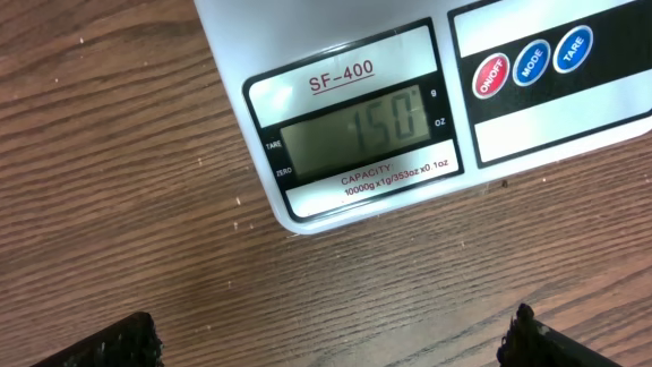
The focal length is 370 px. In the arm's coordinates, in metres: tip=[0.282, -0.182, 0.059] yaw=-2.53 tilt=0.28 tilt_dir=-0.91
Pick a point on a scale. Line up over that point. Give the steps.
Scale: pixel (406, 100)
Where the gripper would land: (339, 254)
Gap right in the image ≈ 0.023 m
Gap up in the image ≈ 0.064 m
Image right, in the arm's axes = (cos(yaw), sin(yaw)) = (cos(-2.53), sin(-2.53)) = (-0.819, -0.574)
Image up, in the arm's axes = (-sin(yaw), cos(yaw)) = (0.574, -0.819)
Move = gap right × image right + gap up × image up = 0.023 × (-0.819, -0.574) + 0.064 × (0.574, -0.819) = (0.018, -0.066) m
Goal = tip + move = (0.282, -0.182) + (0.018, -0.066) = (0.300, -0.248) m
Length of the move = √(0.018² + (-0.066)²) = 0.068 m
Lined up before the move (within 0.02 m)? 0.068 ≥ 0.02, so no
